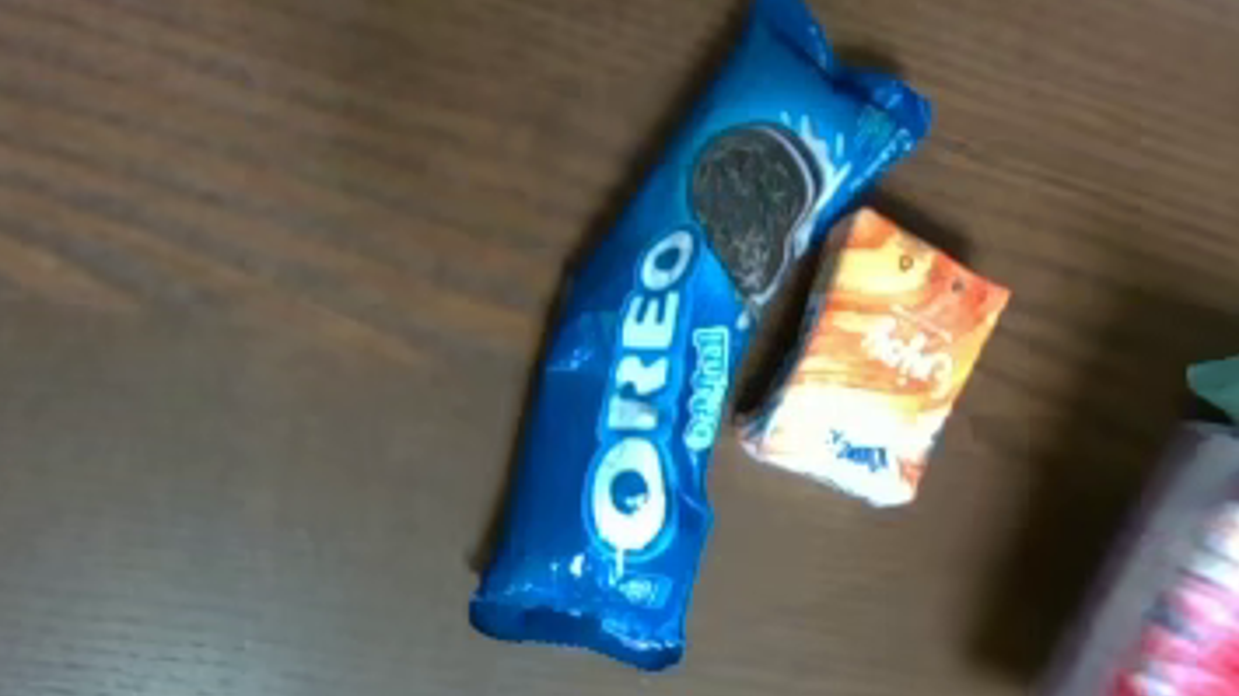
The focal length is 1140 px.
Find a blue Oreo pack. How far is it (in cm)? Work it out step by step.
Position in the image: (799, 131)
Edge pixels: (545, 642), (825, 43)
Size in the image = √((825 - 545)² + (642 - 43)²) = 661 px
Physical size ≈ 18.6 cm
Distance from the camera = focal length × physical size / size in the image = 1140 × 18.6 / 661 = 32.1 cm
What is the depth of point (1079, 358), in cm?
37.1
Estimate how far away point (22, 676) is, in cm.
29.2
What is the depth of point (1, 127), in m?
0.280
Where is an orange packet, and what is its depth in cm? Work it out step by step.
Position in the image: (897, 323)
Edge pixels: (819, 476), (929, 246)
Size in the image = √((929 - 819)² + (476 - 246)²) = 255 px
Physical size ≈ 7.1 cm
Distance from the camera = focal length × physical size / size in the image = 1140 × 7.1 / 255 = 31.7 cm
